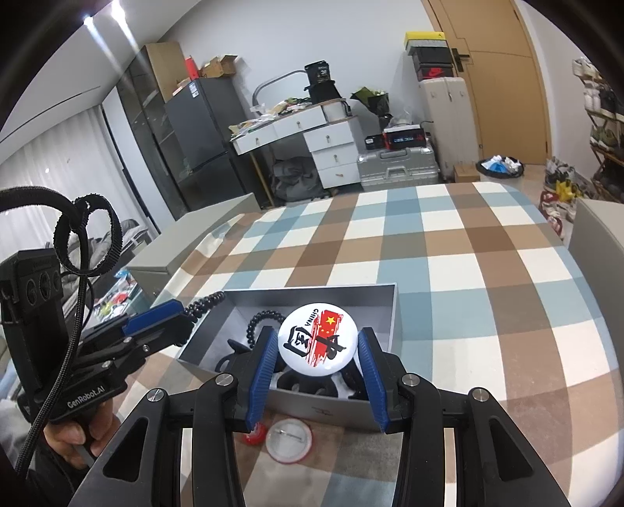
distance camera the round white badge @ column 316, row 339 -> 4.8 in.
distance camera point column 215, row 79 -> 59.0 in.
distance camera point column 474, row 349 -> 6.7 in.
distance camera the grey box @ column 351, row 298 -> 7.9 in.
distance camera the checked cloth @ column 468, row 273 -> 9.4 in.
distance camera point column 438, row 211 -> 14.3 in.
